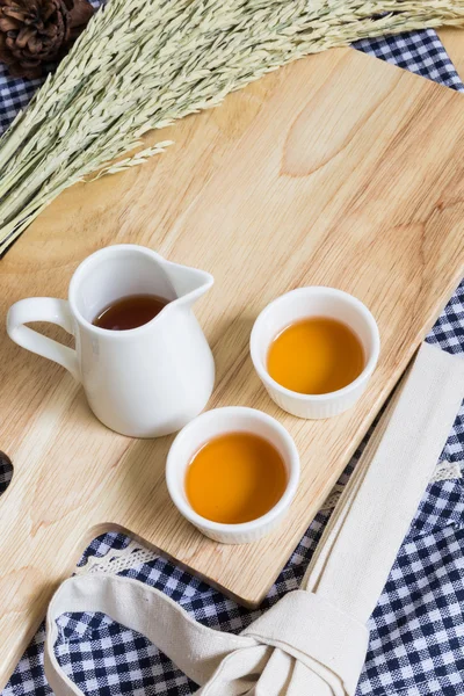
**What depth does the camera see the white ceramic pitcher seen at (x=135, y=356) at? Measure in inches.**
27.0

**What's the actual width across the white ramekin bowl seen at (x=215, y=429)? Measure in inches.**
2.6

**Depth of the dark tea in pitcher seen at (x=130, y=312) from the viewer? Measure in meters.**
0.723

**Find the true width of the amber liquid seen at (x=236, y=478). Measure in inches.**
1.9

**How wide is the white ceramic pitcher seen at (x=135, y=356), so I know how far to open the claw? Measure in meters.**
0.078

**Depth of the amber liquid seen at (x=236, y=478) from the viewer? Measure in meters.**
0.720

